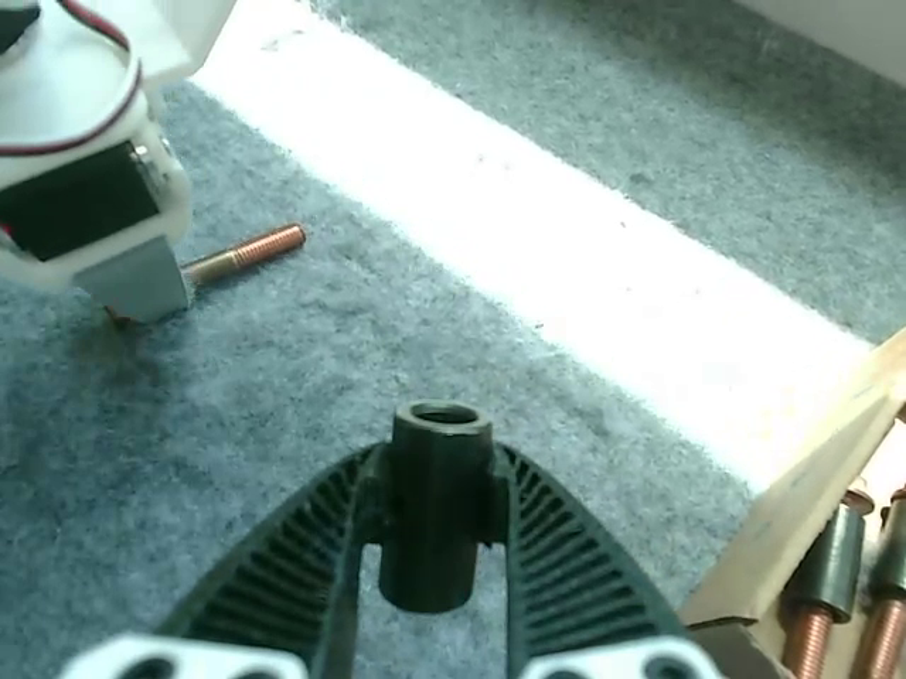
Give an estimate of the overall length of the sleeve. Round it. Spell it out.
four centimetres
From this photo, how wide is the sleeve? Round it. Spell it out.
two centimetres
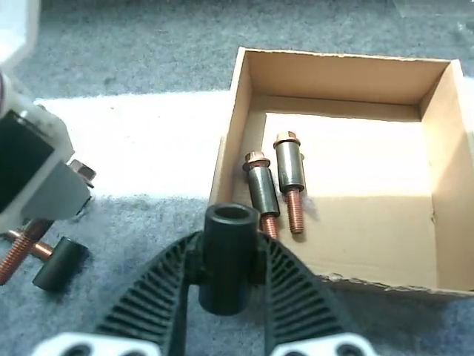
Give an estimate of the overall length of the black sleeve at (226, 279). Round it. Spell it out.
four centimetres
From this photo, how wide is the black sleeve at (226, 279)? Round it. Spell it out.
two centimetres
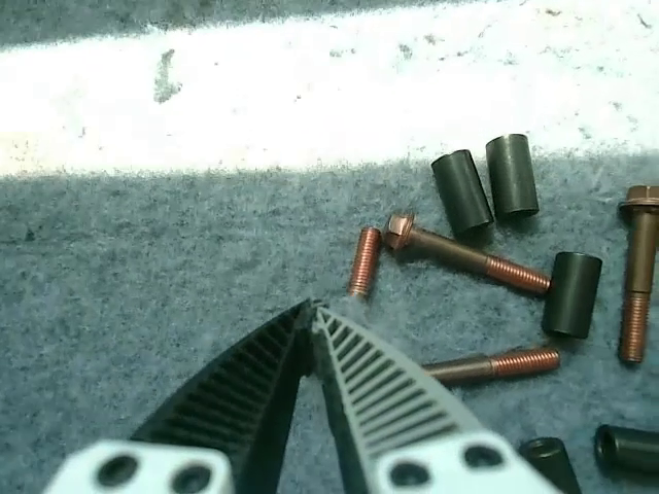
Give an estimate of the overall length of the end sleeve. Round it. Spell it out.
three centimetres
